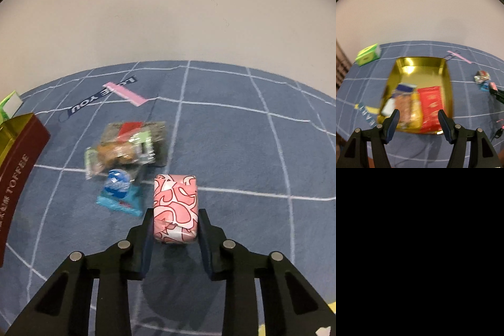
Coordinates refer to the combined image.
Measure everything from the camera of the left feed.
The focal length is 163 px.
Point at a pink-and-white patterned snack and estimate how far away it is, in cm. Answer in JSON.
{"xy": [175, 204], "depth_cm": 11.0}
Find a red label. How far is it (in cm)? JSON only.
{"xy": [132, 128], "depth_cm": 13.9}
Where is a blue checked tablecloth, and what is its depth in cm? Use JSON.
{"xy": [256, 156], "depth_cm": 15.8}
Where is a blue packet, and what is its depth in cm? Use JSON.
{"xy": [121, 193], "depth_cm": 12.3}
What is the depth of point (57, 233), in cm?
12.2
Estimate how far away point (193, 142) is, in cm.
17.1
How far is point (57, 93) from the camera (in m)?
0.285
